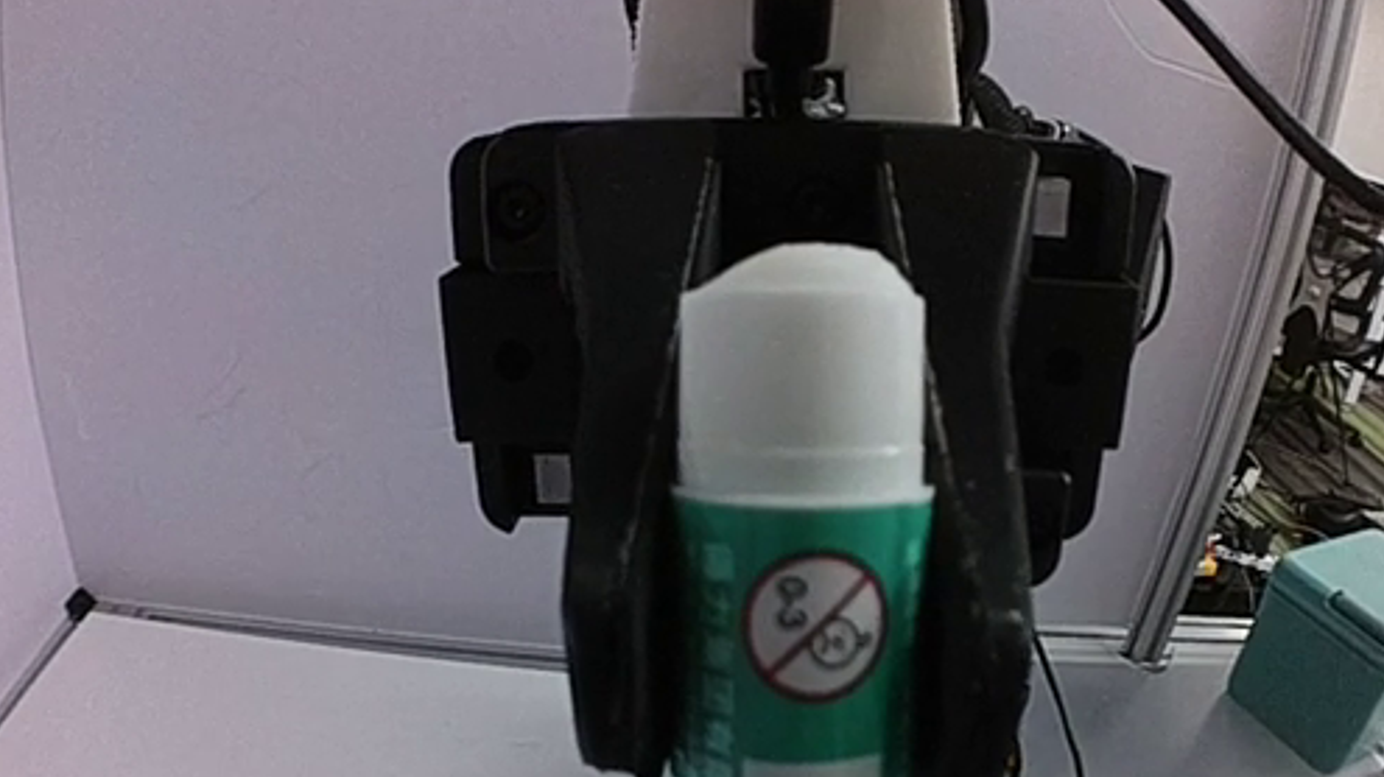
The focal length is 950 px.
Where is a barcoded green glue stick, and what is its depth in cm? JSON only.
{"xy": [803, 498], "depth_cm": 6.1}
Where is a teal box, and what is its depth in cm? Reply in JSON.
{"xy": [1351, 652], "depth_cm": 72.6}
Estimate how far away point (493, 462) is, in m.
0.15
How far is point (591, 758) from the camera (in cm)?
6.6
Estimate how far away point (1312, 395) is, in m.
4.01
